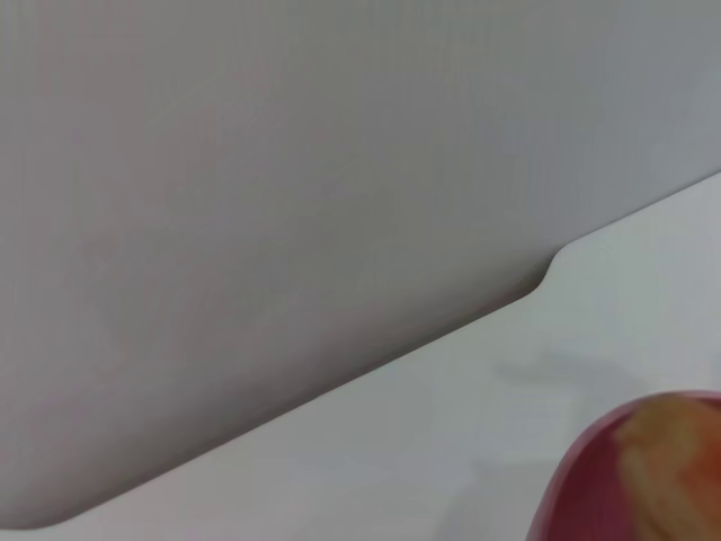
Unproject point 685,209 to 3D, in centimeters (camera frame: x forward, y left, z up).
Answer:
(50.5, -24.2, 4.7)

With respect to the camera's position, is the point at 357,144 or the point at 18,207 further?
the point at 357,144

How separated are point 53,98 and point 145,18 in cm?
4.4

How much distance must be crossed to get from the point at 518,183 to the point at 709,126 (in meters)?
0.171

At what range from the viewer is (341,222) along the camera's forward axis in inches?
14.17

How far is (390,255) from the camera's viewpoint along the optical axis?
395 millimetres

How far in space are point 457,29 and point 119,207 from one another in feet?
0.566

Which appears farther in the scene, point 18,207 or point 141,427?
point 141,427

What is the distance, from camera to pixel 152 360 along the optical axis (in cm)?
35.1

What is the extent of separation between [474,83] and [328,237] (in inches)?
4.23

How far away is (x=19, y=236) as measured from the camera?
0.902 feet

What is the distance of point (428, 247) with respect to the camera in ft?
1.341

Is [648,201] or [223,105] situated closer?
[223,105]

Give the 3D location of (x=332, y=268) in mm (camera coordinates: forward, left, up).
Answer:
(378, 11, 3)

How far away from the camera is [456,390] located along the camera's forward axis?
0.399 meters

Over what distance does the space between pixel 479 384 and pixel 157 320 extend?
0.610 ft

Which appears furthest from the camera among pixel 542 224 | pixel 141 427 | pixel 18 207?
pixel 542 224

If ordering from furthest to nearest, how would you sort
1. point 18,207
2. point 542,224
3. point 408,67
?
point 542,224
point 408,67
point 18,207

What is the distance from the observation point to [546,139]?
40.3cm

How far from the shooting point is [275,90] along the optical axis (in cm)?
29.3

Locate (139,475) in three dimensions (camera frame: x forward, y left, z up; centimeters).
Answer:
(39.9, 12.3, -11.7)

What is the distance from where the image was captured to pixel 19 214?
270 millimetres

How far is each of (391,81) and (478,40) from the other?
49 mm
